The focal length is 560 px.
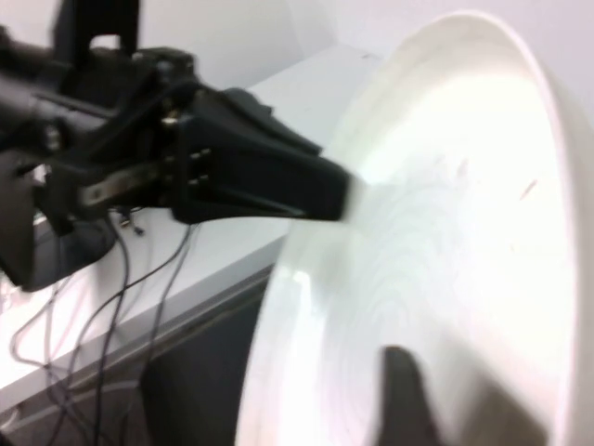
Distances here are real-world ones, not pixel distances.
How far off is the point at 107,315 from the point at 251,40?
0.694 meters

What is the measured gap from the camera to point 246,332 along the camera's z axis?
0.651 meters

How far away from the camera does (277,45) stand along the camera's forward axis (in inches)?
48.09

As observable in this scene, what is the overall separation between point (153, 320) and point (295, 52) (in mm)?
747

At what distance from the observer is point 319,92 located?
1057 millimetres

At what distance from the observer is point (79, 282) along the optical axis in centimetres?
83.4

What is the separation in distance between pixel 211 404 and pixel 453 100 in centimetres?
49.1

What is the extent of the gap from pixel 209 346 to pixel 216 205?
46.8cm

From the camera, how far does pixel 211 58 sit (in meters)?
1.156

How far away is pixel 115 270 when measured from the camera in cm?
82.3

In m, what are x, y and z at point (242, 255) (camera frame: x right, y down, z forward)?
(-0.070, 0.025, 0.749)

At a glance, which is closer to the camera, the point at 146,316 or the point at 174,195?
the point at 174,195

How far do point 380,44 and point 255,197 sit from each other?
0.914 metres

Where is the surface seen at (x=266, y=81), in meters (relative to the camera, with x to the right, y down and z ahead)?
(-0.059, -0.325, 1.185)

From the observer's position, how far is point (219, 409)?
579mm

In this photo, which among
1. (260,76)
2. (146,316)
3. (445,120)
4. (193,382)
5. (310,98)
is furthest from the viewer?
(260,76)

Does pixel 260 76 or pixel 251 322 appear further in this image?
pixel 260 76

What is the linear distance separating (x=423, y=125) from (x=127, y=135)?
102 millimetres

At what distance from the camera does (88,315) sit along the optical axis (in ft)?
2.505

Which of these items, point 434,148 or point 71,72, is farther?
point 71,72

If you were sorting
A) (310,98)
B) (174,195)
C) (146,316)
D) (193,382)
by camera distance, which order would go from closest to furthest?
1. (174,195)
2. (193,382)
3. (146,316)
4. (310,98)

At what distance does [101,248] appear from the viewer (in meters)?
0.861

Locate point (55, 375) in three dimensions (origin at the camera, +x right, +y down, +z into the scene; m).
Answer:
(-0.307, 0.179, 0.727)
